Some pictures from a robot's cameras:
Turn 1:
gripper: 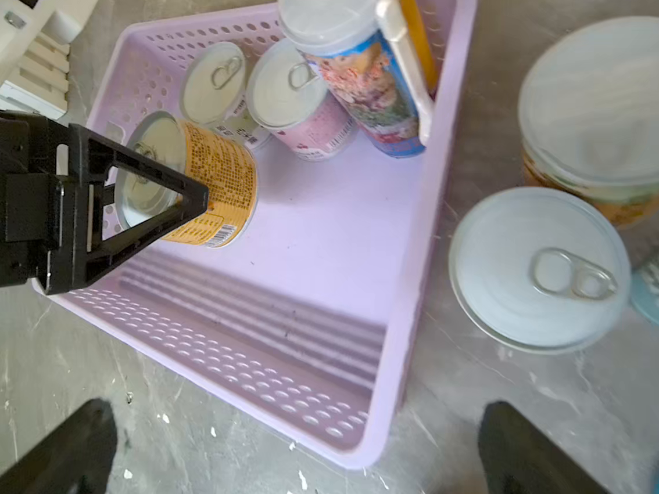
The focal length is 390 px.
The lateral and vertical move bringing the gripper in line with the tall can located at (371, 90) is 1.8 inches to the right and 1.6 inches up.
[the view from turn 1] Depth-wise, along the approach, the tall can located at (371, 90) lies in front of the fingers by 6.3 inches.
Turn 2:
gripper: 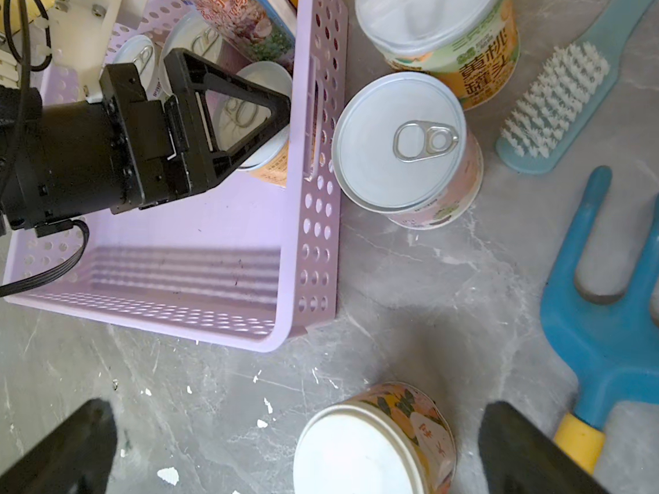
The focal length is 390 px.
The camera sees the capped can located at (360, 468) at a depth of 7.2 inches.
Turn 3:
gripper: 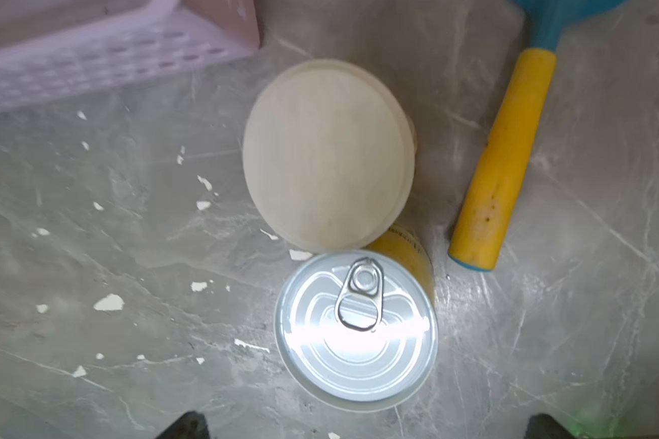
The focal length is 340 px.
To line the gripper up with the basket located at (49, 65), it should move 5.3 inches to the left and 3.3 inches up.
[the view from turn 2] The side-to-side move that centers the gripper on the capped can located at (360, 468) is 1.3 inches to the right.
